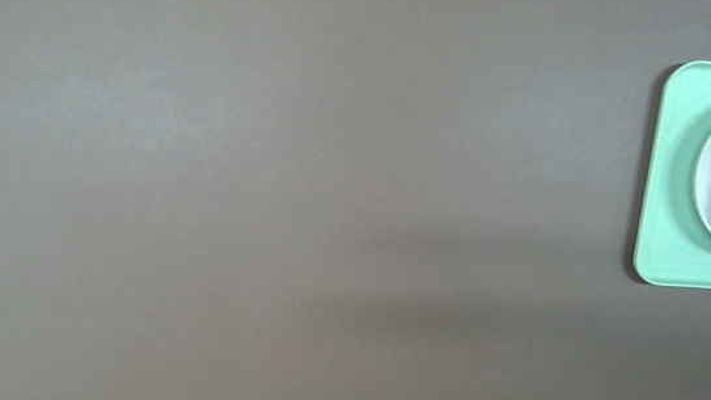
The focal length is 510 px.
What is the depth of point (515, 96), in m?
0.602
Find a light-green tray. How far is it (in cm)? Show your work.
Location: (674, 240)
Endpoints: (672, 75), (672, 285)
Apparent size = 285 - 75 = 210 px
True size ≈ 25.2 cm
Depth = focal length · true size / apparent size = 510 · 25.2 / 210 = 61.2 cm
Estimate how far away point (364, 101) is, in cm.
60.5
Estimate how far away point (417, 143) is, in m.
0.612
